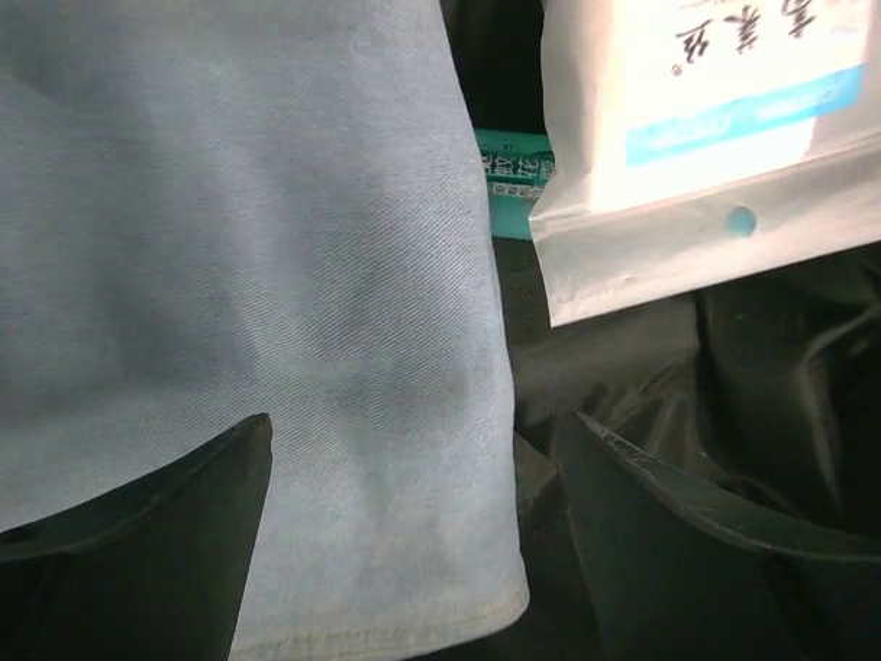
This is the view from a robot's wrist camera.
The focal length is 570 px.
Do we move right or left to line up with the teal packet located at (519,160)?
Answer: right
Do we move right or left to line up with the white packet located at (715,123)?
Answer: right
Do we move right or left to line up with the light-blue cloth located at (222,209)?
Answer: left
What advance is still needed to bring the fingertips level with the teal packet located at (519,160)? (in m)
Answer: 0.073 m
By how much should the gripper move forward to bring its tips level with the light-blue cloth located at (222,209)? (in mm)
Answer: 49 mm
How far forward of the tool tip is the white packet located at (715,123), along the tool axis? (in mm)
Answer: 54 mm
